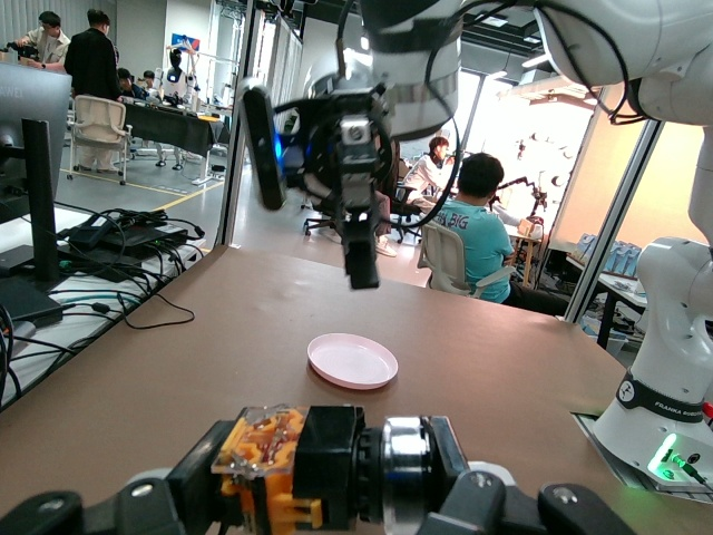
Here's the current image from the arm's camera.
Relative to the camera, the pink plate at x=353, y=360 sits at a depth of 90.3 cm.
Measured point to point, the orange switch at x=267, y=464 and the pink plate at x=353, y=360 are 79.7 cm apart.
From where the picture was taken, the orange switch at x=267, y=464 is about 11.8 cm away.
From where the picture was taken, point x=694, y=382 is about 72.1 cm away.
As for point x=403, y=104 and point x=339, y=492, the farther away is point x=403, y=104.
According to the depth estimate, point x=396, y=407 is 79.4 cm from the camera.
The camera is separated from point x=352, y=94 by 34.1 cm.
